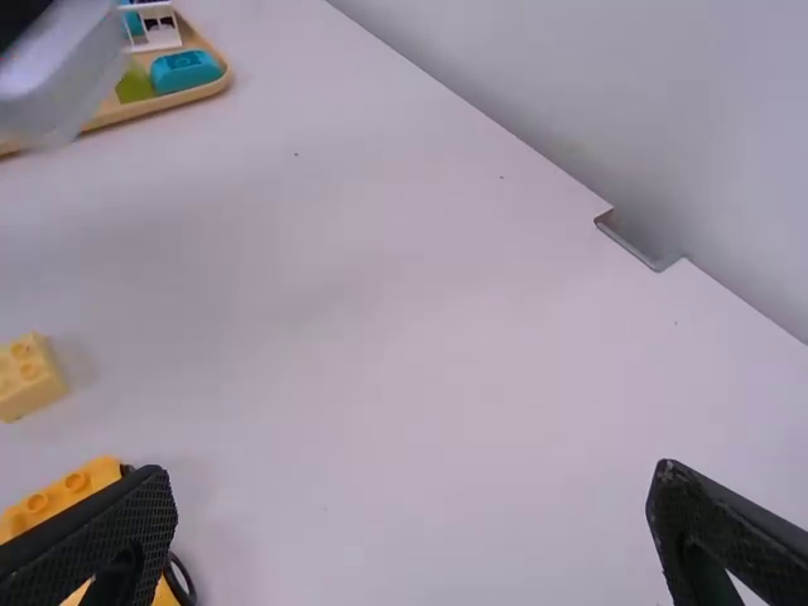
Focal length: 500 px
end effector lateral offset to the yellow block seen at [32, 381] ... Left by 20 cm.
remaining end effector advance to the yellow block seen at [32, 381] ... 15 cm.
